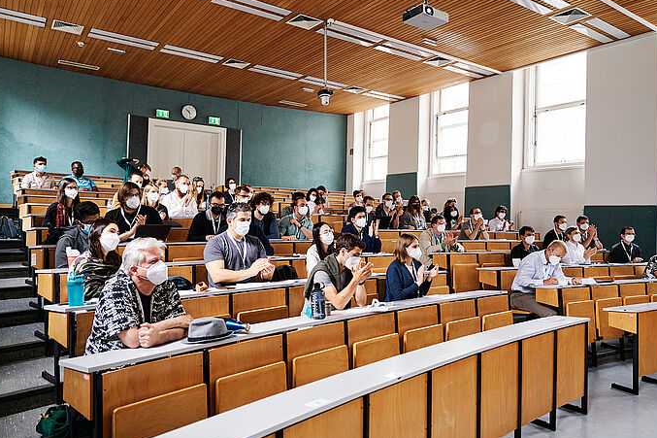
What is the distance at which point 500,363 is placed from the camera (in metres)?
2.86

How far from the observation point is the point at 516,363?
3013 millimetres

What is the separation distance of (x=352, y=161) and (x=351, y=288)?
39.4 ft

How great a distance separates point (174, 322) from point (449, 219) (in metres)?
7.03

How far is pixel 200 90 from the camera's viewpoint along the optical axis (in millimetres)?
12484

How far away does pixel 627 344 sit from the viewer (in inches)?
211

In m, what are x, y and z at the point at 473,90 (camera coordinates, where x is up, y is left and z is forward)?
(3.03, -3.42, 11.21)

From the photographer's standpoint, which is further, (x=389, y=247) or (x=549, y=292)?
(x=389, y=247)

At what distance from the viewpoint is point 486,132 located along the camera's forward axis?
10972 mm

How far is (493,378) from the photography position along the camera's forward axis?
2801 millimetres

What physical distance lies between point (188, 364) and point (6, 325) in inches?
114

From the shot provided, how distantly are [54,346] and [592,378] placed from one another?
450cm

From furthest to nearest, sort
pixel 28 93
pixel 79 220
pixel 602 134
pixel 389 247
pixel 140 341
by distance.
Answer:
pixel 28 93 > pixel 602 134 > pixel 389 247 > pixel 79 220 > pixel 140 341

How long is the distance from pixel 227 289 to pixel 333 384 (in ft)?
5.40

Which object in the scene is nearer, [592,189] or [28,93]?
[592,189]

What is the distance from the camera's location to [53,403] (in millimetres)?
3197

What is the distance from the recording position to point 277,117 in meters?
14.1

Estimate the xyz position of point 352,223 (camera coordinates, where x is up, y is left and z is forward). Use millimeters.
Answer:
(-66, -331, 6462)

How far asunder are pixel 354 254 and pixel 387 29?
5722mm

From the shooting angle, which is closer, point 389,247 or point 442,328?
point 442,328

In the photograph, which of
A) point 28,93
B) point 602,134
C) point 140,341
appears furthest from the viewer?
point 28,93

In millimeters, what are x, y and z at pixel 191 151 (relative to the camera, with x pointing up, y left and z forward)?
(1806, 3687, 12846)

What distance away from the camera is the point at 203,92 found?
41.6 ft
